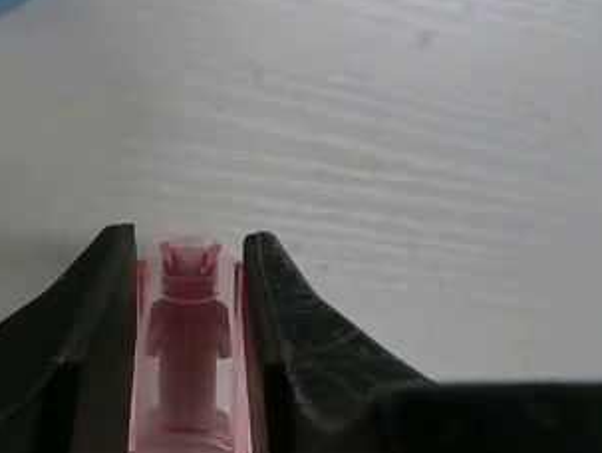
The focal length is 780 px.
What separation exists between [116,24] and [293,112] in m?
0.048

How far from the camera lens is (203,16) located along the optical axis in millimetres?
184

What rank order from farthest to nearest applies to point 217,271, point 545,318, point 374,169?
1. point 545,318
2. point 374,169
3. point 217,271

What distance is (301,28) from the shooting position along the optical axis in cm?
19.0

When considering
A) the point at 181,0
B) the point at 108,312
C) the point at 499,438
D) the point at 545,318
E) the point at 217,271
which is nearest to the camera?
the point at 499,438

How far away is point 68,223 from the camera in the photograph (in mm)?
185

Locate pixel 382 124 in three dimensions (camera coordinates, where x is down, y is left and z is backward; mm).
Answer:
(-26, -20, -200)

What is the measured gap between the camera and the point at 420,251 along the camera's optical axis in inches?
8.23

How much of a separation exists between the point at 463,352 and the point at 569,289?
0.112 feet

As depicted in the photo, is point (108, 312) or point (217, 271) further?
point (217, 271)

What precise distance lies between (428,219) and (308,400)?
0.464 feet

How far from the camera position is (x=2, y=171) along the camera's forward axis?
0.179 meters

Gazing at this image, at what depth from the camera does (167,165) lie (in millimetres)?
188

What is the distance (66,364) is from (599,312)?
0.178m

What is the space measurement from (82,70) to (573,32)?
0.417 feet

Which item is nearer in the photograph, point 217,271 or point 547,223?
point 217,271

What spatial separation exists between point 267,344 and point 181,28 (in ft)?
0.367

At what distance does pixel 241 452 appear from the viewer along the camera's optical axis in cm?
15.4

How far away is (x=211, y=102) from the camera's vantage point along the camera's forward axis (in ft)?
0.617

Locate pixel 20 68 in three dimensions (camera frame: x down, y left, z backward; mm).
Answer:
(-37, 66, -175)

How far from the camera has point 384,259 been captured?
0.679 ft

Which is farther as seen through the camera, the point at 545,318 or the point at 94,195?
the point at 545,318

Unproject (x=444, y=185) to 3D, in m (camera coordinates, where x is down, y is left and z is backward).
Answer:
(-0.011, -0.037, -0.207)
